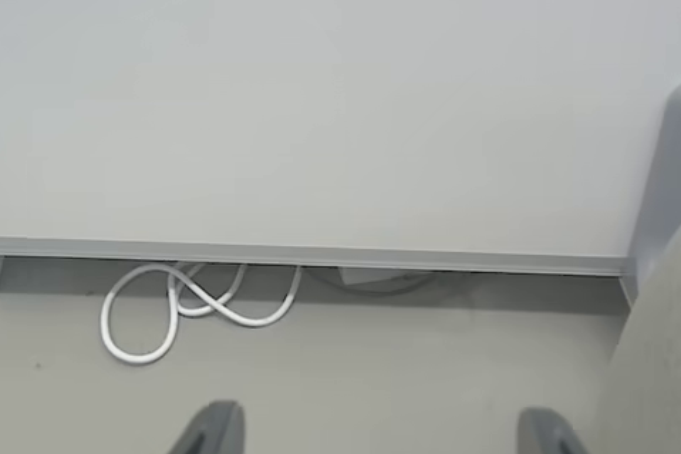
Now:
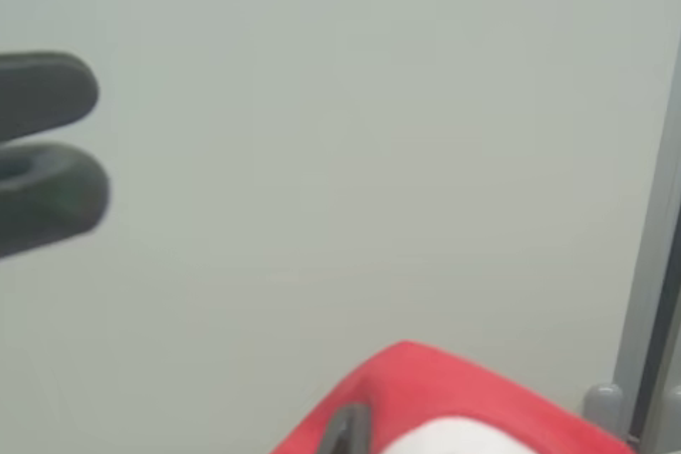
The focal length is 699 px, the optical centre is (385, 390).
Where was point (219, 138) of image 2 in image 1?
out of view
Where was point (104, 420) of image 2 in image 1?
[35, 162]
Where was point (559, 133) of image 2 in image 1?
out of view
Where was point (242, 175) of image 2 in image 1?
out of view
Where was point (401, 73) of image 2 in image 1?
out of view
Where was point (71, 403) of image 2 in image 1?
out of view
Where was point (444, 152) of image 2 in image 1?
out of view
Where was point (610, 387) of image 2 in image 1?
out of view
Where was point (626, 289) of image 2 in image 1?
out of view
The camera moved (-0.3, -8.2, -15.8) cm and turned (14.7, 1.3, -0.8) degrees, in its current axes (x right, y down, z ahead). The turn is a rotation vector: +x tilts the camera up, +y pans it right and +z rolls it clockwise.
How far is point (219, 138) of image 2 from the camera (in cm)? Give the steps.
Same point in image 1: out of view, so can't triangulate
Depth by eye: about 65.0 cm
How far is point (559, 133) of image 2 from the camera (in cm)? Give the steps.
Same point in image 1: out of view, so can't triangulate
Depth by eye: about 62.5 cm
